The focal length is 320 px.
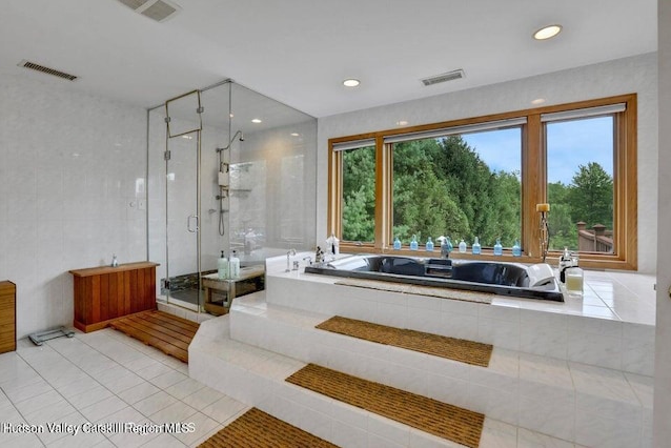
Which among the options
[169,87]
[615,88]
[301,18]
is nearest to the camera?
[301,18]

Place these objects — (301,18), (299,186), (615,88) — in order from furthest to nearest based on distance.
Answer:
1. (299,186)
2. (615,88)
3. (301,18)

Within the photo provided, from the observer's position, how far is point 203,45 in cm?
241

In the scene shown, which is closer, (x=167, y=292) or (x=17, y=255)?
(x=17, y=255)

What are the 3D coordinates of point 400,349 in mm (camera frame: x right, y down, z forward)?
(372, 723, 1835)

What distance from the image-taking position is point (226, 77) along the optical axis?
9.75ft

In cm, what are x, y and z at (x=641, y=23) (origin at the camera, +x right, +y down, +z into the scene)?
(205, -134, 214)

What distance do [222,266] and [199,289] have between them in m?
0.43

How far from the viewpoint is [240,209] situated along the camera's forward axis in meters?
3.24

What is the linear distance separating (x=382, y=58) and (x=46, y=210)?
11.3 feet

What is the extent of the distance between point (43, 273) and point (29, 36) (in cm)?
211

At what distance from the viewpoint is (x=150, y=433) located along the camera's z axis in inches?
69.1

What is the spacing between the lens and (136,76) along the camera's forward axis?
294cm

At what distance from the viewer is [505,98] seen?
3098mm

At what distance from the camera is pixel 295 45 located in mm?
2414

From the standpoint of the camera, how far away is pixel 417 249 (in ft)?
11.9

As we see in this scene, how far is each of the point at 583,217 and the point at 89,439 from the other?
13.2ft

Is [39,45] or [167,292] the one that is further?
[167,292]

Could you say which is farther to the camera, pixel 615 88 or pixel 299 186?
pixel 299 186

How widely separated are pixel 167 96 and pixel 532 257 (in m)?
4.07

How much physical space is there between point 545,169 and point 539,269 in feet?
3.64

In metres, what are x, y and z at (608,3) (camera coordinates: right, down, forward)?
(1.66, -1.34, 1.93)

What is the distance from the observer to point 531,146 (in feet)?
9.97
